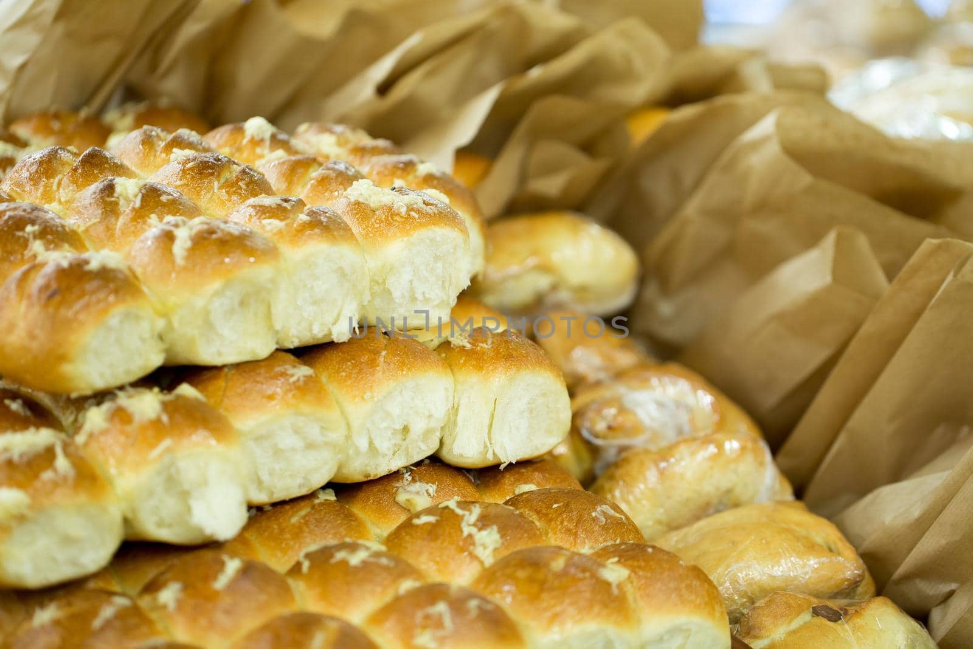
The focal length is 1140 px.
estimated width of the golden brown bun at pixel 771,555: 6 centimetres
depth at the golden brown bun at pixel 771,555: 58 centimetres
